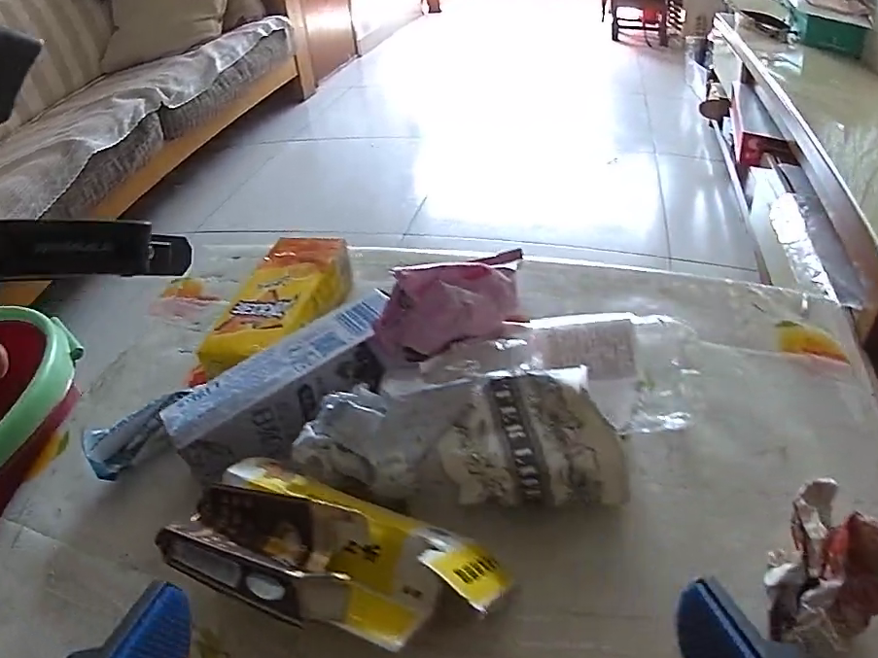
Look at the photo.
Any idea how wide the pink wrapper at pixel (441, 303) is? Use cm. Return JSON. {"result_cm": 4.4}
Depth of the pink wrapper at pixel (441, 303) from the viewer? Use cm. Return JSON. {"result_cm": 30.8}
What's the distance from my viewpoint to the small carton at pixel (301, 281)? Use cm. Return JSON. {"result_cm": 38.7}
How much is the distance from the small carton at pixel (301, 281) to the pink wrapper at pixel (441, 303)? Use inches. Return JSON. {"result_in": 5.0}
